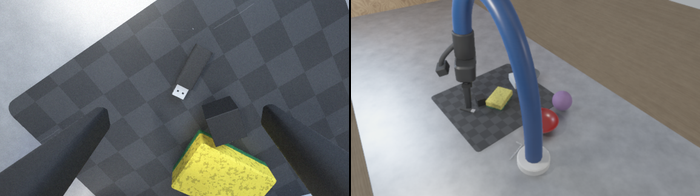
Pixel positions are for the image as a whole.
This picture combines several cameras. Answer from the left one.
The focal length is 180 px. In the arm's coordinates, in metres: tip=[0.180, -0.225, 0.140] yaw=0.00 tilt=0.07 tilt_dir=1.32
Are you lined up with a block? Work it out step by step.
Block: at (224, 121)
Where the gripper would land: (184, 87)
Error right in the picture ≈ 0.033 m
Error up in the picture ≈ -0.023 m
Picture right, in the arm's axes = (cos(yaw), sin(yaw)) = (cos(0.00), sin(0.00)) = (1.000, 0.000)
Picture up, in the arm's axes = (-sin(yaw), cos(yaw)) = (0.000, 1.000)
Move = error right × picture right + error up × picture up = 0.033 × (1.000, 0.000) + (-0.023) × (0.000, 1.000) = (0.033, -0.023) m
New position = tip + move = (0.180, -0.225) + (0.033, -0.023) = (0.213, -0.248) m
Distance to move = √(0.033² + (-0.023)²) = 0.040 m
Lined up (within 0.02 m)? 0.040 ≥ 0.02, so no
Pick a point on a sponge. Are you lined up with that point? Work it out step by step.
Sponge: at (221, 175)
Where the gripper would land: (184, 87)
Error right in the picture ≈ 0.034 m
Error up in the picture ≈ -0.084 m
Picture right, in the arm's axes = (cos(yaw), sin(yaw)) = (cos(0.00), sin(0.00)) = (1.000, 0.000)
Picture up, in the arm's axes = (-sin(yaw), cos(yaw)) = (0.000, 1.000)
Move = error right × picture right + error up × picture up = 0.034 × (1.000, 0.000) + (-0.084) × (0.000, 1.000) = (0.034, -0.084) m
New position = tip + move = (0.180, -0.225) + (0.034, -0.084) = (0.214, -0.309) m
Distance to move = √(0.034² + (-0.084)²) = 0.091 m
Lined up (within 0.02 m)? 0.091 ≥ 0.02, so no
